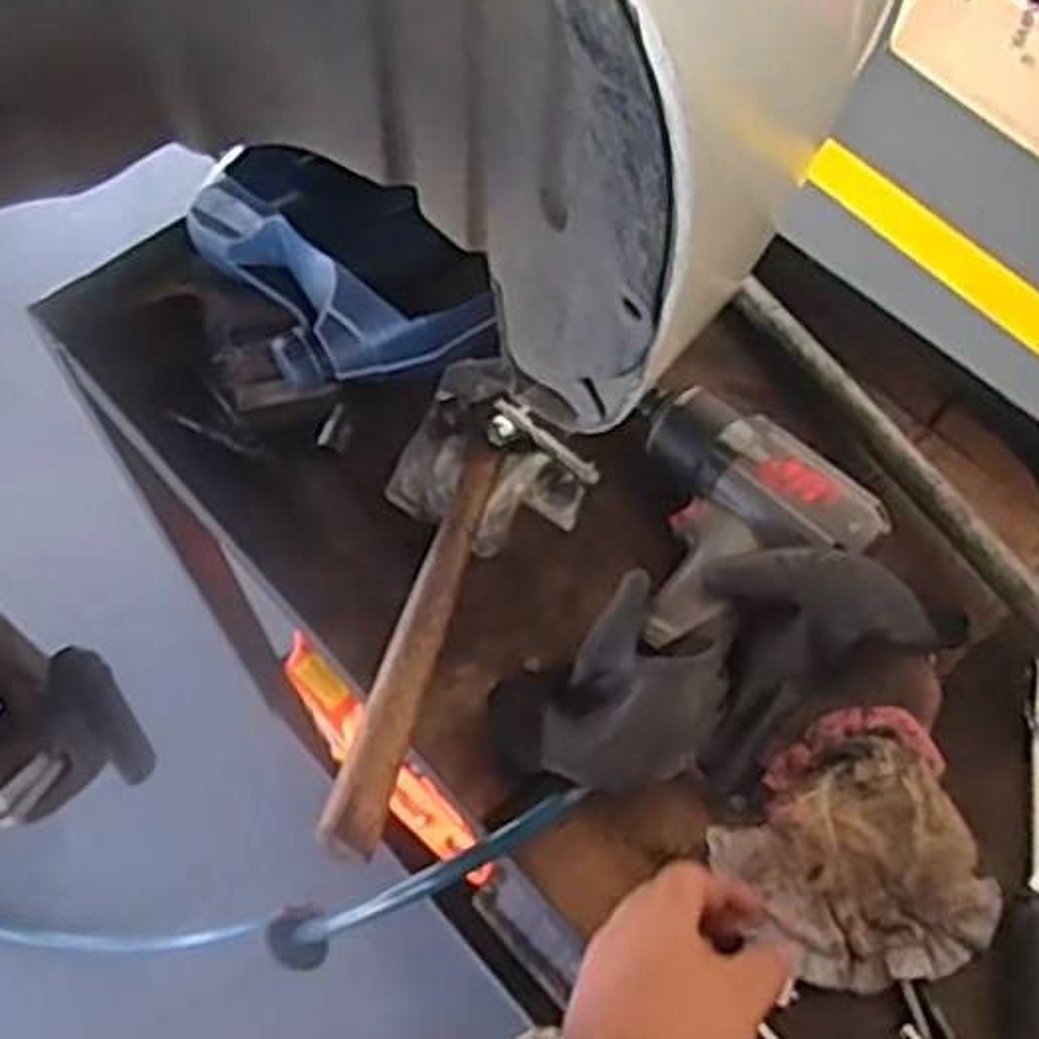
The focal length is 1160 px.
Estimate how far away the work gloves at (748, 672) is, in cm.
67.6
